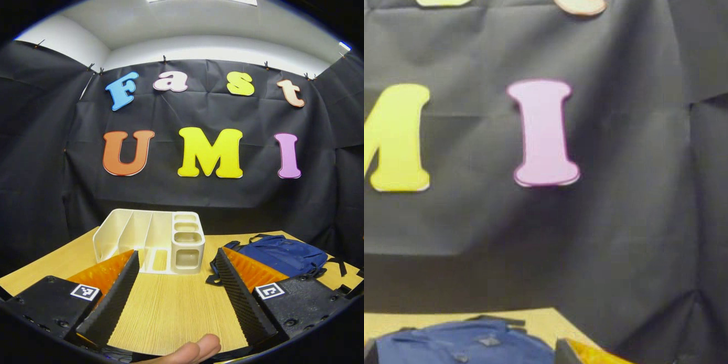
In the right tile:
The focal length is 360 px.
Query: Along the viewing direction, how far away is the surface at column 645, row 86? Use a full sentence.
Result: The surface at column 645, row 86 appears at a camera distance of 0.964 m.
Query: Guess how far the surface at column 610, row 276 is from the lens. Use a full sentence.
Result: The range from the camera to the surface at column 610, row 276 is 0.925 m.
Query: From the surface at column 711, row 236, how far is the surface at column 589, row 132? Use a full sentence.
Result: In the real scene, the surface at column 711, row 236 and the surface at column 589, row 132 are separated by 0.437 m, point to point.
Query: Let me know the depth of the surface at column 426, row 89. Use a full sentence.
Result: The depth at the surface at column 426, row 89 is 0.882 m.
